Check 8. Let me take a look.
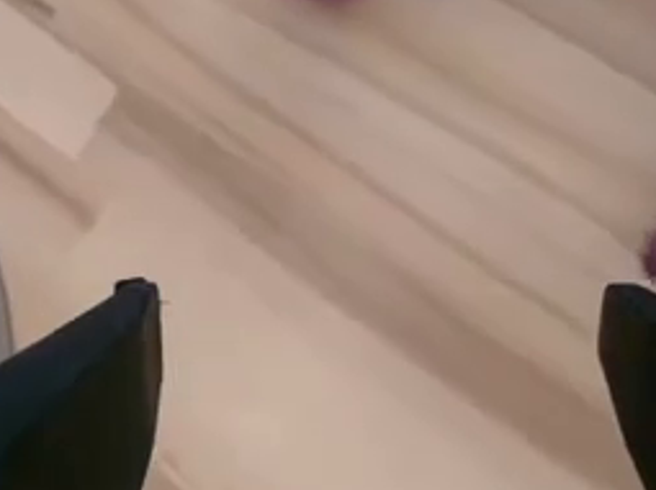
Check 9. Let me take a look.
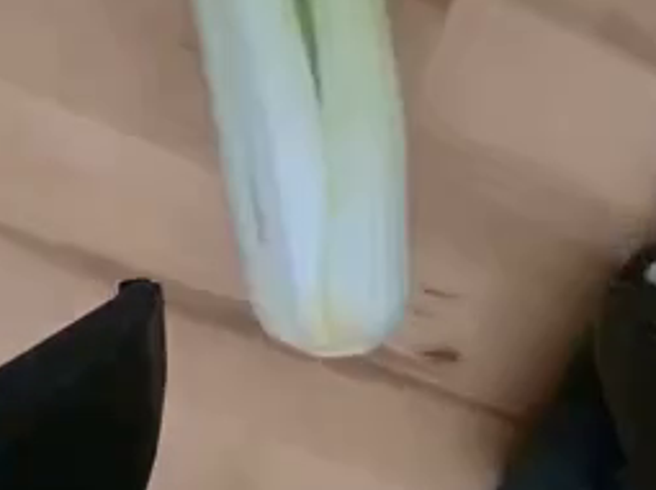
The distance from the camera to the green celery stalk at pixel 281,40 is 23.0cm.
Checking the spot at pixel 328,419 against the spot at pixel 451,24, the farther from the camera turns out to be the spot at pixel 328,419.
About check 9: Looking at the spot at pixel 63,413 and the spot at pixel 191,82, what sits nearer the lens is the spot at pixel 63,413.
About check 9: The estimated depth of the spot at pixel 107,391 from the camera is 8.1cm.
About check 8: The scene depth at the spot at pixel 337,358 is 35.8cm.
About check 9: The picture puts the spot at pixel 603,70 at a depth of 28.8cm.
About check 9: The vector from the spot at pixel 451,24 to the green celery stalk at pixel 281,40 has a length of 7.4cm.
